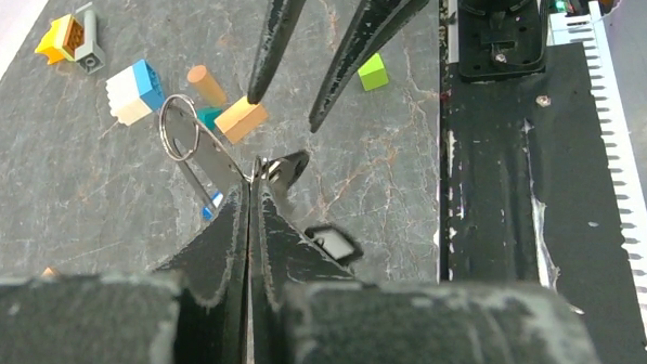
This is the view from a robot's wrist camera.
Q: What is the depth gap between the gripper fingertips and the orange block at (x=244, y=116), along the approach direction only? Use centimeters. Roughly is fine. Number only.
A: 24
